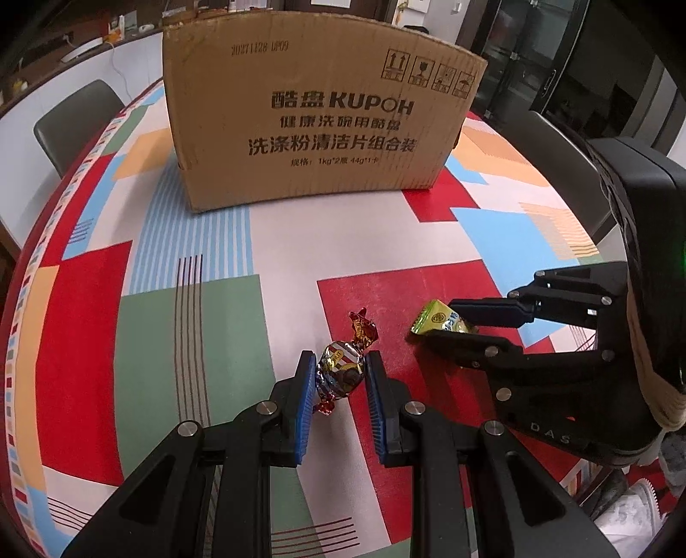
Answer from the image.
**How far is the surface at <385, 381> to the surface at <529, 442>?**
About 142 mm.

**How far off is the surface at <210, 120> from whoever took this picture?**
About 122 mm.

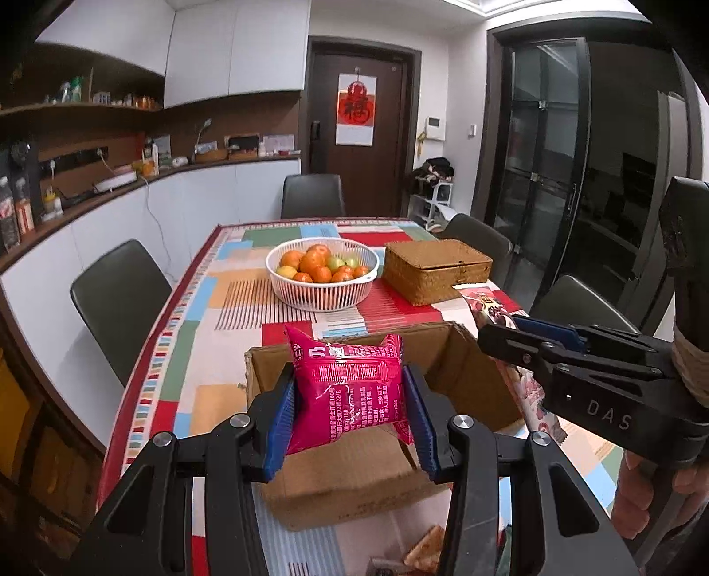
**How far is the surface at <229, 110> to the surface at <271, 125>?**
About 360 mm.

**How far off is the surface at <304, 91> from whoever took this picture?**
About 1611 mm.

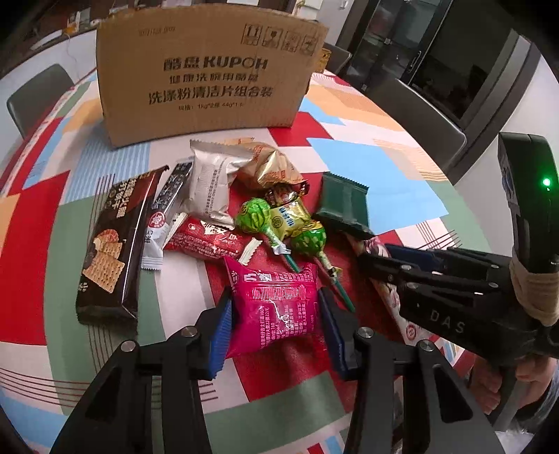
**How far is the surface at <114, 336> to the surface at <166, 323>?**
About 40 mm.

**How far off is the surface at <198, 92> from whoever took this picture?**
About 167 mm.

